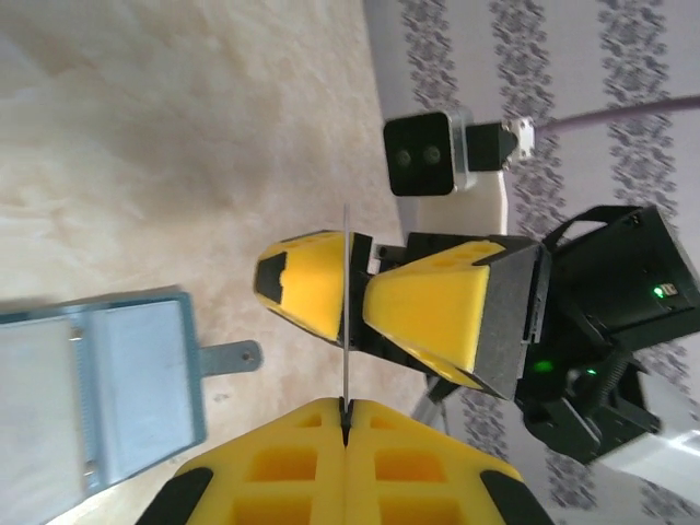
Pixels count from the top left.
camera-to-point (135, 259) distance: 27.1 cm
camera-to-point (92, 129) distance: 25.3 cm
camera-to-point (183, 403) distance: 28.1 cm
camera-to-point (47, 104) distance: 23.2 cm
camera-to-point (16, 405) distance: 19.5 cm
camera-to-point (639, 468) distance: 28.1 cm
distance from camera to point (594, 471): 69.3 cm
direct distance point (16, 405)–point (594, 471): 79.7 cm
